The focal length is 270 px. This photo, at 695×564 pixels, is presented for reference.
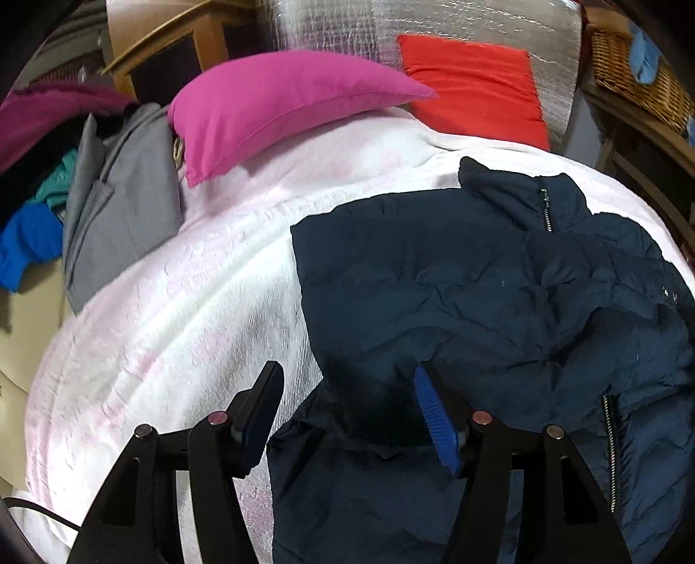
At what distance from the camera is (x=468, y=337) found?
0.128 m

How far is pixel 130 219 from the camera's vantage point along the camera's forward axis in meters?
0.306

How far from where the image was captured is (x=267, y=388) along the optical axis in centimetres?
9.5

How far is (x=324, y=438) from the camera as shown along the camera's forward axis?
0.454ft

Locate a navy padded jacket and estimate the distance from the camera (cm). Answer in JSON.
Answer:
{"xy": [478, 282], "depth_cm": 14.7}

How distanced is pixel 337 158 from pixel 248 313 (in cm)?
27.5

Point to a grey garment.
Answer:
[121,208]

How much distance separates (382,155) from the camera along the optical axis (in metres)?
0.360

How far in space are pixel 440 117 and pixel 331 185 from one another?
0.361m

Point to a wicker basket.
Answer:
(626, 74)

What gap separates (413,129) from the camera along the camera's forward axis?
0.379m

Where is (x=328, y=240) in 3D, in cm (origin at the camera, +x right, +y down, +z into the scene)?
(-1.4, -4.4, 19.8)

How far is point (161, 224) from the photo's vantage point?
331 mm

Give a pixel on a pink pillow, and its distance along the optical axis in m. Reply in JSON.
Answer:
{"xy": [278, 103], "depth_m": 0.251}

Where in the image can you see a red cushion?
[473, 82]

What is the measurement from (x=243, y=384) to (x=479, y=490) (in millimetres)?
171

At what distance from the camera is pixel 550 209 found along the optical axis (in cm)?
20.6

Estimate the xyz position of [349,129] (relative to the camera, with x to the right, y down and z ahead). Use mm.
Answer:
(3, -262, 355)

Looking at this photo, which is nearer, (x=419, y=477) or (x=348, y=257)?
(x=419, y=477)

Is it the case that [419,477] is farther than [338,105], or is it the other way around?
[338,105]

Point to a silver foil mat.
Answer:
(391, 21)

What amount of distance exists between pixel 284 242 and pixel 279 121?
0.529ft
